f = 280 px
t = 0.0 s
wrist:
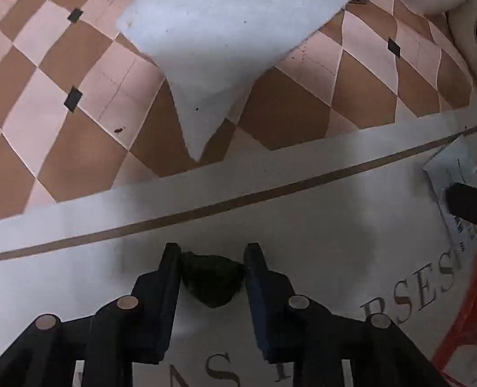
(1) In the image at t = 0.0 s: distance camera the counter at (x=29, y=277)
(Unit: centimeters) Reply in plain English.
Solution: The camera is separated from the counter at (x=29, y=277) by 11 cm.
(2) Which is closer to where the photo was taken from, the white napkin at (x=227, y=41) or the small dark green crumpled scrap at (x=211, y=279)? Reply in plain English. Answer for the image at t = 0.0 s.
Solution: Of the small dark green crumpled scrap at (x=211, y=279) and the white napkin at (x=227, y=41), the one nearer the lens is the small dark green crumpled scrap.
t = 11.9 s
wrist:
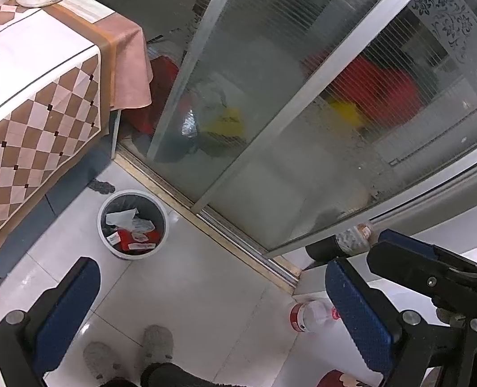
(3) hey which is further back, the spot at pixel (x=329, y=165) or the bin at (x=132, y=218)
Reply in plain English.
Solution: Of the spot at pixel (x=329, y=165) and the bin at (x=132, y=218), the one with the larger depth is the bin at (x=132, y=218).
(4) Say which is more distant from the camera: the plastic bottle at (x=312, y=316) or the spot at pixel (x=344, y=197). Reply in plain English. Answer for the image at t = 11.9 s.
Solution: From the camera's viewpoint, the farther of the plastic bottle at (x=312, y=316) and the spot at pixel (x=344, y=197) is the plastic bottle at (x=312, y=316).
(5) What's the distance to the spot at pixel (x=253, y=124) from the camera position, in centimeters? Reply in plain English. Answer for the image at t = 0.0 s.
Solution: The spot at pixel (x=253, y=124) appears at a camera distance of 14 cm.
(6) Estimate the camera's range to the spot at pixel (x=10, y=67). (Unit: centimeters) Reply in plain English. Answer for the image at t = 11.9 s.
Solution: Looking through the camera, the spot at pixel (x=10, y=67) is about 34 cm away.
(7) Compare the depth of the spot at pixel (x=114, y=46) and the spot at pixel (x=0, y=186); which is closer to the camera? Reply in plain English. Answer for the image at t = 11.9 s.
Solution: Between the spot at pixel (x=114, y=46) and the spot at pixel (x=0, y=186), the lens is nearest to the spot at pixel (x=0, y=186).
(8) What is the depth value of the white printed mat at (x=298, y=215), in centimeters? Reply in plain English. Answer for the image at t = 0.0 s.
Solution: The estimated depth of the white printed mat at (x=298, y=215) from the camera is 13 cm.
